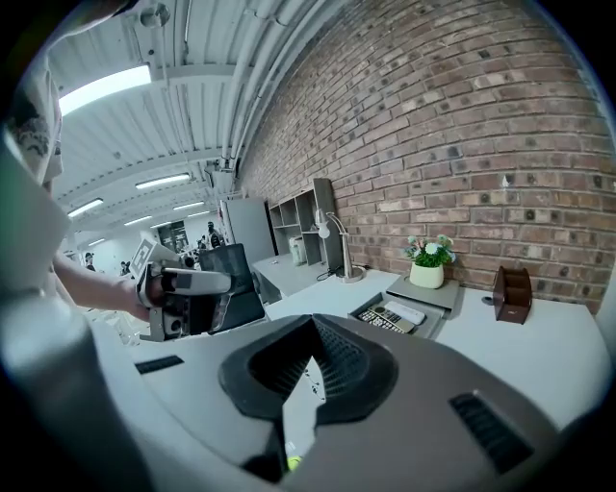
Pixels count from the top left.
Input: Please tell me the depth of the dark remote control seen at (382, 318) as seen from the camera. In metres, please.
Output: 0.398 m
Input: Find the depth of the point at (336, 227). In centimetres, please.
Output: 95.3 cm
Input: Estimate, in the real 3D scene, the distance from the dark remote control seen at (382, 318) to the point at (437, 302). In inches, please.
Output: 7.3 in
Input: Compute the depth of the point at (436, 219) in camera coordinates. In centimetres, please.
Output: 47.7 cm
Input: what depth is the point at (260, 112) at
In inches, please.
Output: 57.2 in
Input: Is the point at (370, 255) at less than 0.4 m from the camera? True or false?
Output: False
